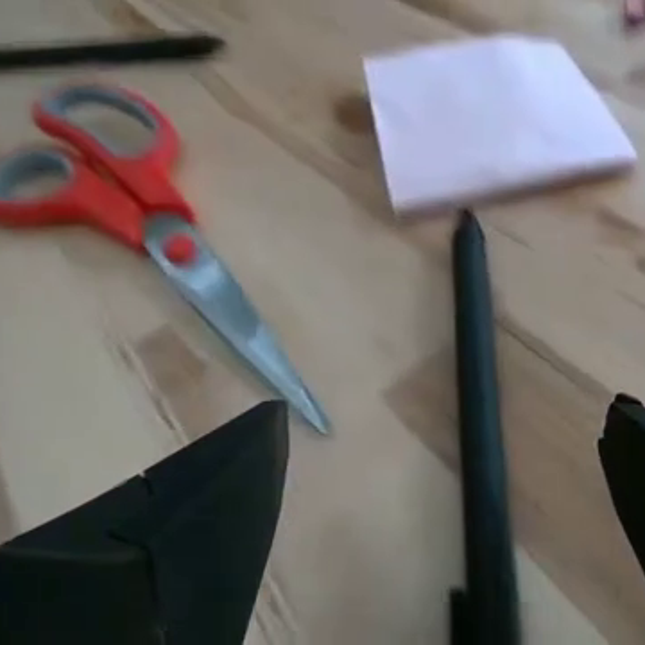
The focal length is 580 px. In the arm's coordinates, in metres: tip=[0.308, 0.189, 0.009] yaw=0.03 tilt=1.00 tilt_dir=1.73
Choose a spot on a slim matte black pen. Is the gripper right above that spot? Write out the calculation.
Slim matte black pen: pixel (475, 375)
Spot straight below the gripper: (463, 458)
Offset right in the image ≈ 0.005 m
Offset up in the image ≈ 0.019 m
Image right, in the arm's axes = (cos(yaw), sin(yaw)) = (cos(0.03), sin(0.03)) = (1.000, 0.030)
Image up, in the arm's axes = (-sin(yaw), cos(yaw)) = (-0.030, 1.000)
Move = offset right × image right + offset up × image up = 0.005 × (1.000, 0.030) + 0.019 × (-0.030, 1.000) = (0.004, 0.019) m
Goal = tip + move = (0.308, 0.189) + (0.004, 0.019) = (0.312, 0.208) m
Length of the move = √(0.004² + 0.019²) = 0.019 m
Lined up (within 0.02 m)? 0.019 < 0.02, so yes
